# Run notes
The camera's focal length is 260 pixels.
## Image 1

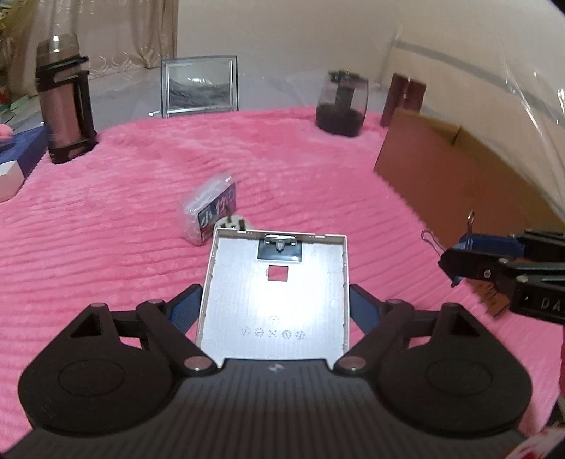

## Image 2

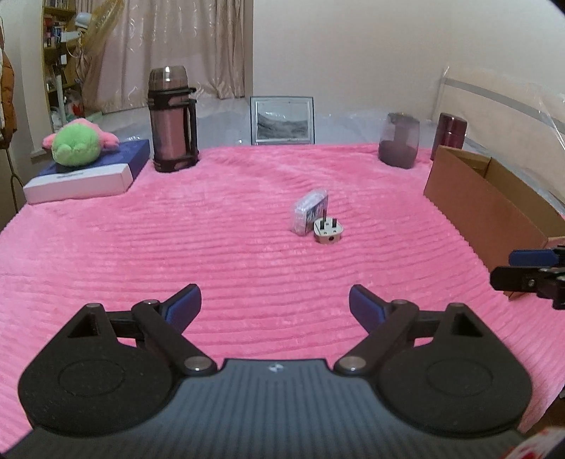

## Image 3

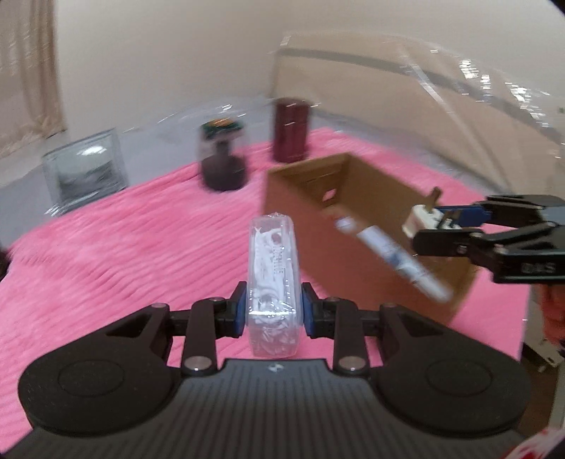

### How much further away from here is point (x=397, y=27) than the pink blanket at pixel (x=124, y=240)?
Roughly 440 mm.

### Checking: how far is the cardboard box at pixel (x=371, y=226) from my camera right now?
About 497 mm from the camera.

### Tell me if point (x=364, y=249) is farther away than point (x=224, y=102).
Nope.

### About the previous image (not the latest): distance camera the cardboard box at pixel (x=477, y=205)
382 mm or so.

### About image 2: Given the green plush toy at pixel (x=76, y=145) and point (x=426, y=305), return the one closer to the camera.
It's point (x=426, y=305).

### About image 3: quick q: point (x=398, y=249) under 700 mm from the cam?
Yep.

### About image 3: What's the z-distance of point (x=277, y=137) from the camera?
Close to 736 mm.

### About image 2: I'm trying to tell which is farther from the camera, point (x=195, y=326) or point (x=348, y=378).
Farther: point (x=195, y=326)

